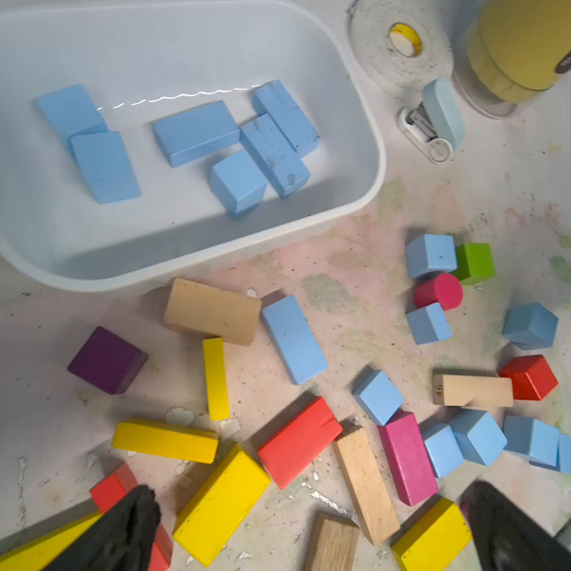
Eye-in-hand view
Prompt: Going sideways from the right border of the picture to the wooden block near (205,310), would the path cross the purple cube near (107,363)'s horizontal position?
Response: no

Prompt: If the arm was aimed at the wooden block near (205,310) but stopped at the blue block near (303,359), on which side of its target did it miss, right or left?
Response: right

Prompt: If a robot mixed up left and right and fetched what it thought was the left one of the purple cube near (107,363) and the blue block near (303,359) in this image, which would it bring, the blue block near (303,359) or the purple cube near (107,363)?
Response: the blue block

